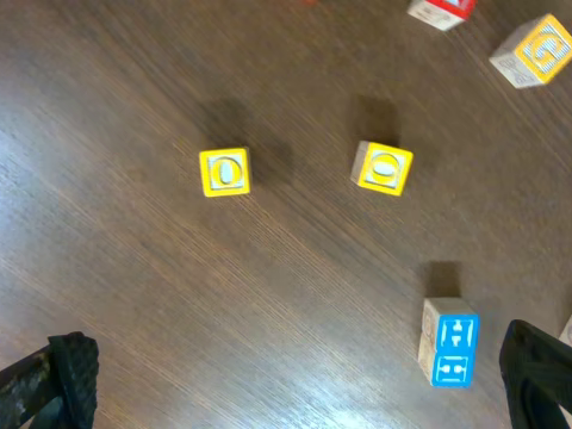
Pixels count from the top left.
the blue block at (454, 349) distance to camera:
28.7 cm
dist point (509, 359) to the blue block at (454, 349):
22.0 cm
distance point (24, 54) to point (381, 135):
25.9 cm
